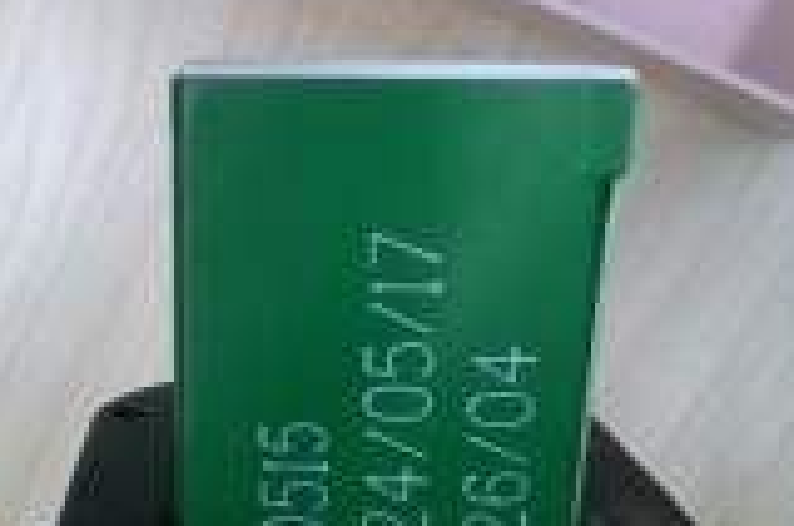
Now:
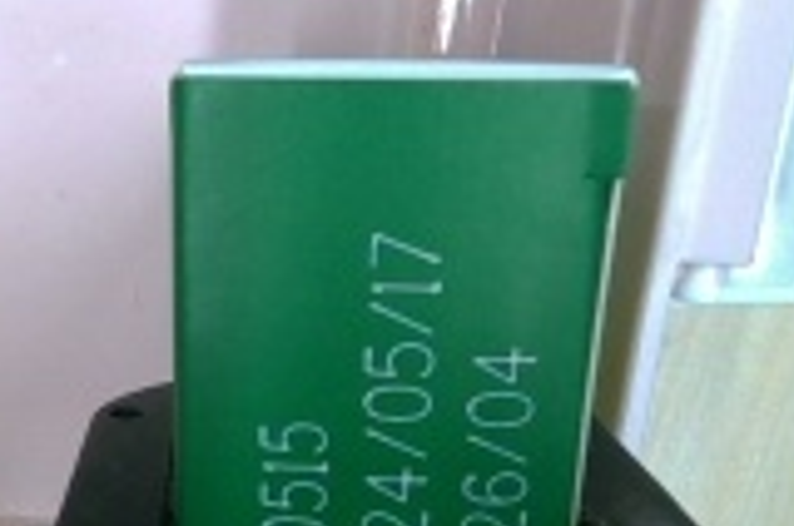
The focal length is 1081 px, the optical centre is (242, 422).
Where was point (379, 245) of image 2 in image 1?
moved
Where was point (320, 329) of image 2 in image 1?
moved
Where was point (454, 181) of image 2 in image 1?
moved
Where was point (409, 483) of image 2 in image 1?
moved
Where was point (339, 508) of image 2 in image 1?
moved
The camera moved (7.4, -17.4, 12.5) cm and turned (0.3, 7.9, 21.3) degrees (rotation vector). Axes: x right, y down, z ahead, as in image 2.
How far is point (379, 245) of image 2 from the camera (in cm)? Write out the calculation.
Same point in image 1: it moved, so can't triangulate
Estimated depth ≈ 7.4 cm
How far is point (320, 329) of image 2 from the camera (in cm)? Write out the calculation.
Same point in image 1: it moved, so can't triangulate
Estimated depth ≈ 7.6 cm
